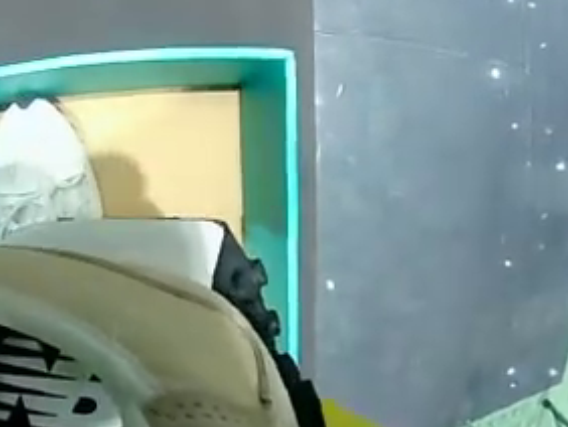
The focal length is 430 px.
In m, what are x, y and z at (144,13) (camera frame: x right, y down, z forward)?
(-0.150, -0.220, 0.411)

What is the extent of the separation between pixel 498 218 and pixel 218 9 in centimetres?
155.2

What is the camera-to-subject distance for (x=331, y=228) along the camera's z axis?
4.510 ft

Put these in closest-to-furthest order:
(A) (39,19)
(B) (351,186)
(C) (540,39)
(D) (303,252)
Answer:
(A) (39,19) → (D) (303,252) → (B) (351,186) → (C) (540,39)

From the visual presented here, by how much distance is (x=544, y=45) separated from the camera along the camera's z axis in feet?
5.363

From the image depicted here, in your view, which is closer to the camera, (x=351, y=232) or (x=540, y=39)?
(x=351, y=232)

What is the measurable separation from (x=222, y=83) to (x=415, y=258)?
1.236m

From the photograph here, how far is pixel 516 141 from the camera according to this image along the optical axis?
1621mm

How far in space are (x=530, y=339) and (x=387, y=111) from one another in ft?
4.513

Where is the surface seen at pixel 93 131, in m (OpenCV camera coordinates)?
(-0.196, -0.088, 0.408)

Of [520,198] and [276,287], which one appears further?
[520,198]

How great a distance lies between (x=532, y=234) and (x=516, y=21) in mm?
973

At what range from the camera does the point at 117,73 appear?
0.328m

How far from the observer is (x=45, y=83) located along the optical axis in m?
0.318

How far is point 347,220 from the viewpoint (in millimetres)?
1391

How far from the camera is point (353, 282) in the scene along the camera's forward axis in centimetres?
142.9

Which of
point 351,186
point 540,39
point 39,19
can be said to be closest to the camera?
point 39,19

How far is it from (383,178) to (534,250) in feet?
3.069

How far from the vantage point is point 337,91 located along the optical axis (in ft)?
4.352

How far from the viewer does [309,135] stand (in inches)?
19.43

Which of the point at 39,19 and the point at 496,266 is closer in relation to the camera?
the point at 39,19

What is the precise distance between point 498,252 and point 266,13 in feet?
5.138

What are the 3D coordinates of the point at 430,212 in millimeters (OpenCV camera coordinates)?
(532, -10, 1499)
